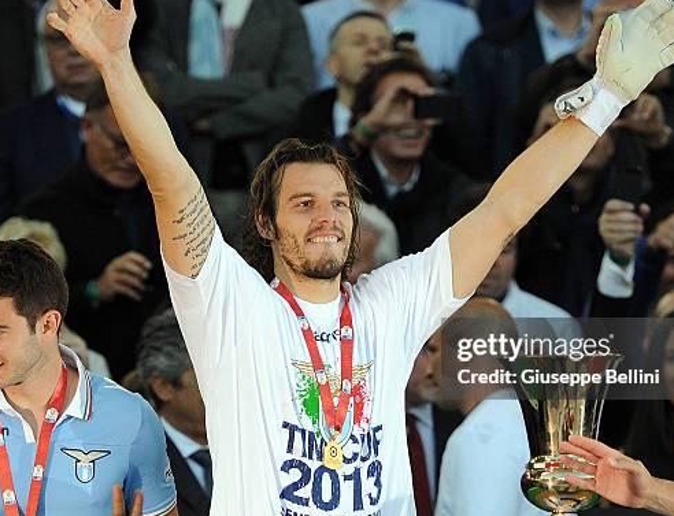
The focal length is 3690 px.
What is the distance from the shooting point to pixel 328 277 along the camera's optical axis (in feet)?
32.7

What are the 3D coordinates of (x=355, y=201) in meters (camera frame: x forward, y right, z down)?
(10.49, 0.05, -0.16)

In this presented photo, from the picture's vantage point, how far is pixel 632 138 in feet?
51.6

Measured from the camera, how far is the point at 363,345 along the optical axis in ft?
33.1

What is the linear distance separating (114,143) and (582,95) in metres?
5.25

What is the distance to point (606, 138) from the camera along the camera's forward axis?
15.7 m

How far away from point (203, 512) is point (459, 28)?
6.34 m

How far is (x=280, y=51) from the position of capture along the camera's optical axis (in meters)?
18.0

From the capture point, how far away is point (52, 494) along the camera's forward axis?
10.1 meters

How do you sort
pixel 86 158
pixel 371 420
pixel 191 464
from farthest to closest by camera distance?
1. pixel 86 158
2. pixel 191 464
3. pixel 371 420

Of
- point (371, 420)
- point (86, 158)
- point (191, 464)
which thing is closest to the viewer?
point (371, 420)

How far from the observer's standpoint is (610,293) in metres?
14.4

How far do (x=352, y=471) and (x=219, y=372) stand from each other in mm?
442

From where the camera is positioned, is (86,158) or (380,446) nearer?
(380,446)

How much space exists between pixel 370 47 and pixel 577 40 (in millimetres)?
1413

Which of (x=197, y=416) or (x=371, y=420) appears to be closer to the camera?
(x=371, y=420)

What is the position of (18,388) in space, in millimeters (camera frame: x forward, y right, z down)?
(10125, -874, 357)

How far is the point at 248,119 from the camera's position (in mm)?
17174

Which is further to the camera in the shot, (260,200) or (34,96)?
(34,96)

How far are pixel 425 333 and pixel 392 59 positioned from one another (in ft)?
19.1

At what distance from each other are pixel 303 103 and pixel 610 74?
269 inches

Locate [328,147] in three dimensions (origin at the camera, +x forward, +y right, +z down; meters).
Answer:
(10.52, -0.03, -0.32)

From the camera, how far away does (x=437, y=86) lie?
16886mm
